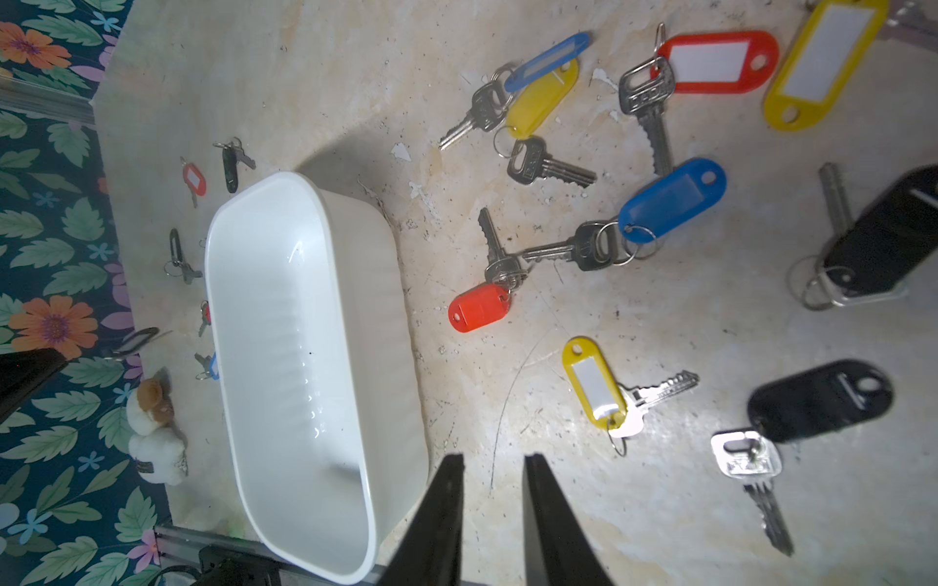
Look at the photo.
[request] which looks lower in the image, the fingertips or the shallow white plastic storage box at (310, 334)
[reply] The fingertips
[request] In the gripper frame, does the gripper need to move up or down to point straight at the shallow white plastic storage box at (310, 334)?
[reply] Down
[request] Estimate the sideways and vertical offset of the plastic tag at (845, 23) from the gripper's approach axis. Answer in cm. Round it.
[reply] Right: 14 cm; up: 12 cm
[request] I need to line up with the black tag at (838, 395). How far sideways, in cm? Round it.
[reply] Right: 14 cm
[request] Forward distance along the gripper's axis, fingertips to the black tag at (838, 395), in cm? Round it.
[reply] 4 cm
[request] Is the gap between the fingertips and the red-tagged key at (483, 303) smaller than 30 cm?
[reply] Yes
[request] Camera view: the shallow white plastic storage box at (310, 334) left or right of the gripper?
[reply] Left
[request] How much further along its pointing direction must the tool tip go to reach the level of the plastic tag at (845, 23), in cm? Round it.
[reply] 9 cm
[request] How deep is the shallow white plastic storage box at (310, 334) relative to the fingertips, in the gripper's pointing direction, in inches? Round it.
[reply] 8 in
